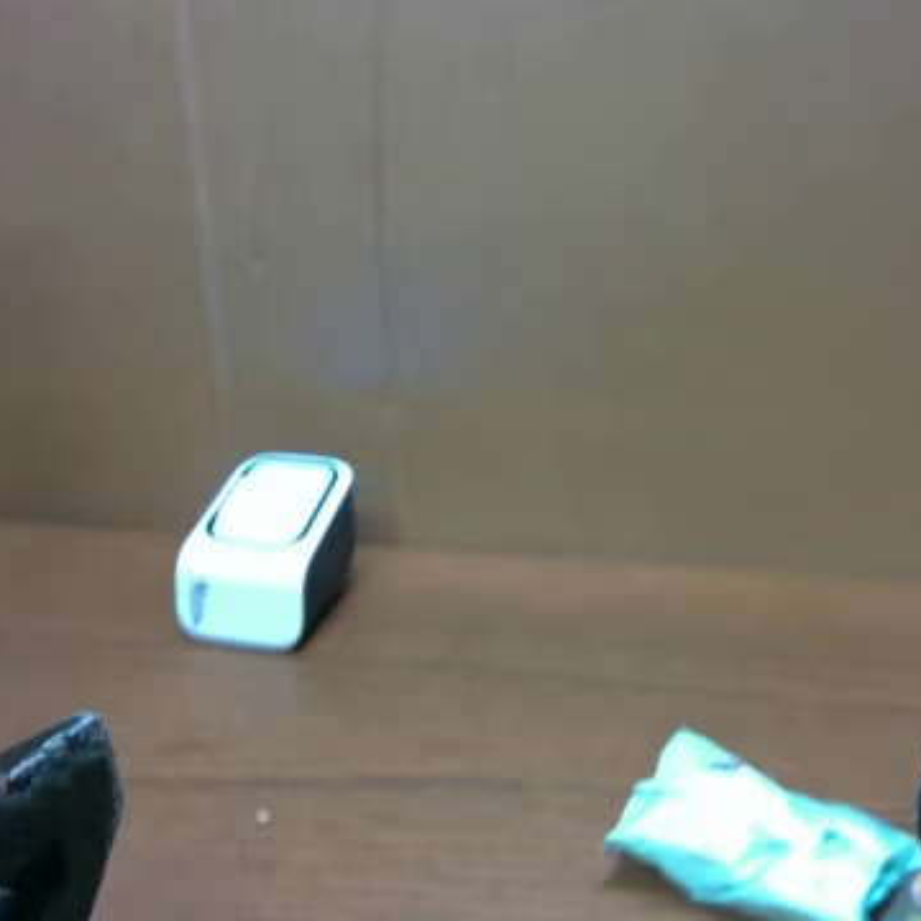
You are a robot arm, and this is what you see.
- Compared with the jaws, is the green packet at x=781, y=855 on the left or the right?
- I'm going with right.
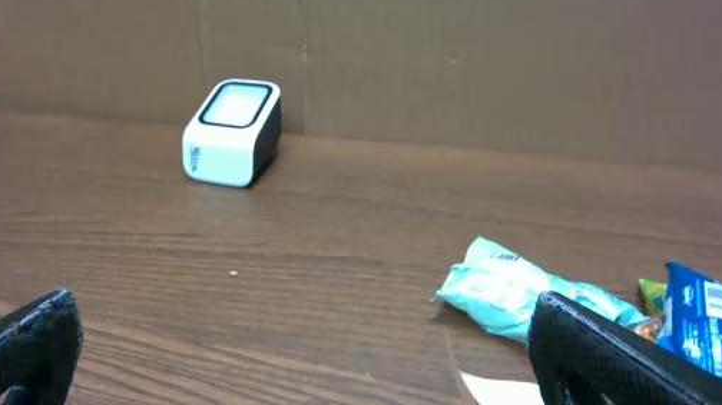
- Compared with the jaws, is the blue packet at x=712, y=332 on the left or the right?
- I'm going with right.
